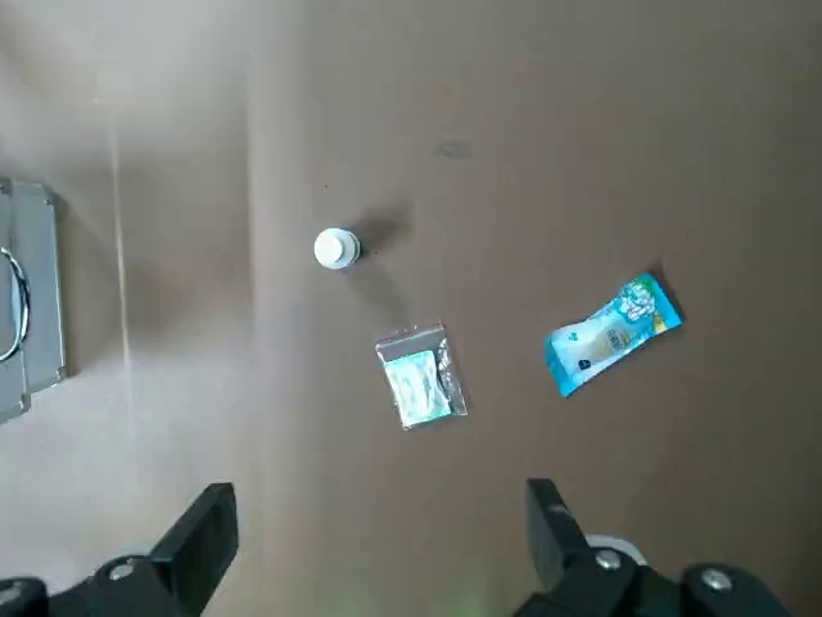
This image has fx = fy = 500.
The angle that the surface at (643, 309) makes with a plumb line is 87 degrees.
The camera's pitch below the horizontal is 83 degrees.
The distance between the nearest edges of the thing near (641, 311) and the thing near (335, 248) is 257 millimetres.
